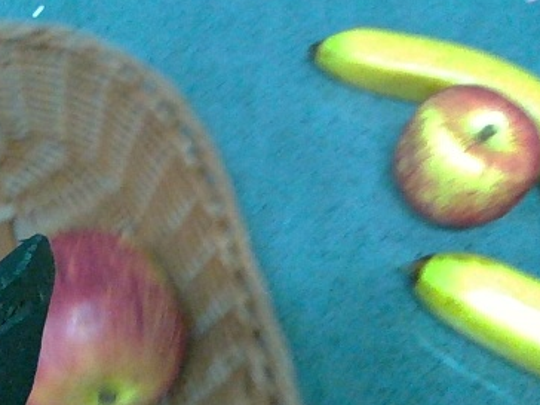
TCP line-up move for the curved banana at [494, 303] ... right: 11 cm; down: 13 cm
remaining stroke from fingertips to the curved banana at [494, 303] ... 11 cm
fingertip distance (the streaked apple at [471, 152]) ... 20 cm
the apple basket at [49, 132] side relative to gripper (left/right) ... left
